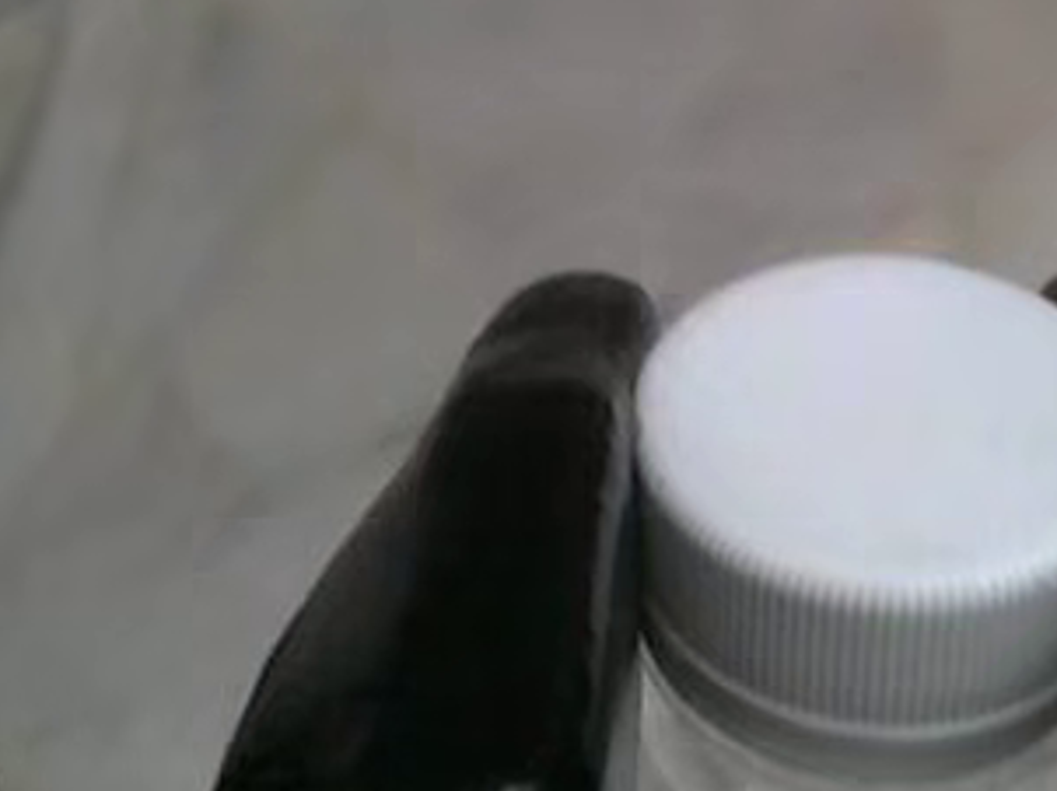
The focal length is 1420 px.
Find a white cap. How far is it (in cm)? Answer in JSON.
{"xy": [894, 449], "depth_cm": 7.4}
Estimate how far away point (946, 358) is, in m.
0.080
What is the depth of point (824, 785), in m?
0.077
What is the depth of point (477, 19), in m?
0.800
